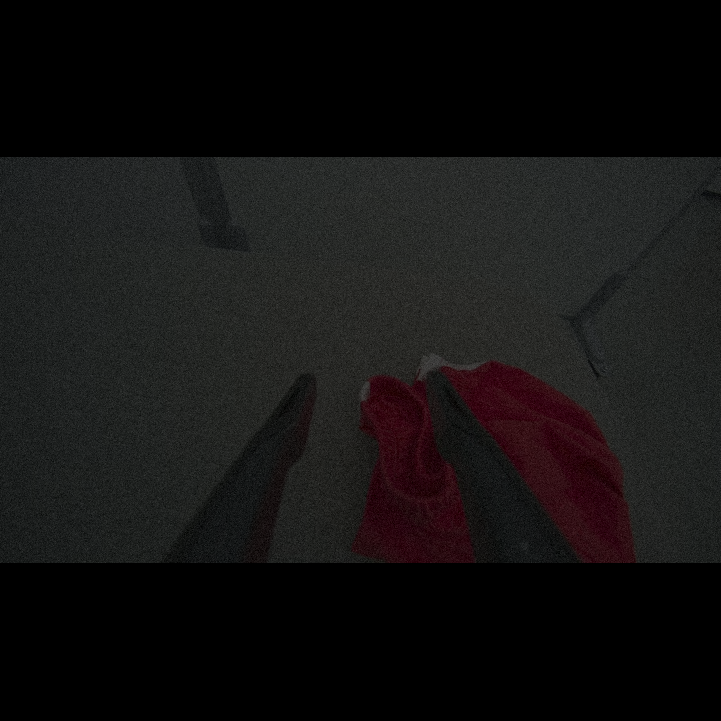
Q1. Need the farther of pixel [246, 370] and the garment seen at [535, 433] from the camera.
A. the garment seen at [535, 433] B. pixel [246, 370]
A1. B

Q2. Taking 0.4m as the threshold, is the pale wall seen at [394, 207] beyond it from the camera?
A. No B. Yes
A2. B

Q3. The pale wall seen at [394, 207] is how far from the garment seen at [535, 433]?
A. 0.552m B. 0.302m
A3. A

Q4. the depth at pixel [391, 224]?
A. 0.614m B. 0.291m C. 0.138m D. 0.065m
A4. A

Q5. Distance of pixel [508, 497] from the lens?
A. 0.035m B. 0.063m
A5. B

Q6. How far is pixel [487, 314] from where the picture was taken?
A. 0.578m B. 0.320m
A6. B

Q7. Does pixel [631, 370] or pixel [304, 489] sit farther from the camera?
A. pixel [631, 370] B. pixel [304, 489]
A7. A

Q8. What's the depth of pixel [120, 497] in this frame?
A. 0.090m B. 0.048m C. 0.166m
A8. C

